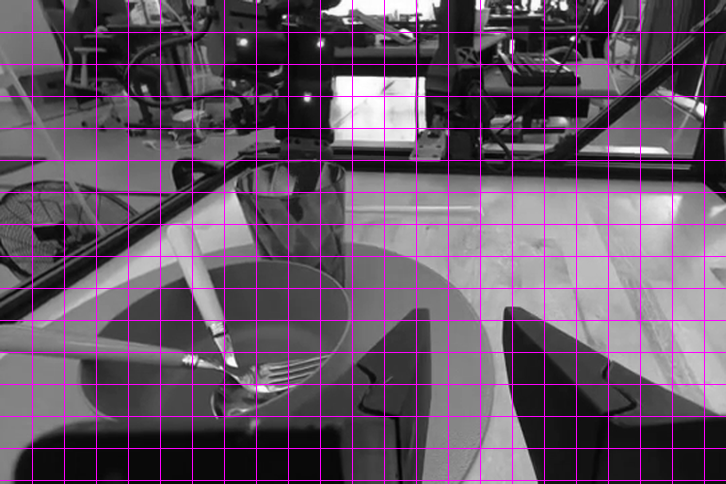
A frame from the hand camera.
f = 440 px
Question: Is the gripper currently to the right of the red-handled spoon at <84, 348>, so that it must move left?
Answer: yes

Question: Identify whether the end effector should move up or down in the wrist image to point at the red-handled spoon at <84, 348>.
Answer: down

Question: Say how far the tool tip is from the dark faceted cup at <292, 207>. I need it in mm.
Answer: ~273 millimetres

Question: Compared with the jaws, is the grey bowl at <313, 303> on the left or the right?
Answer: left

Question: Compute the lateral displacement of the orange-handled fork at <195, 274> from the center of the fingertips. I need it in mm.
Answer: 185 millimetres left

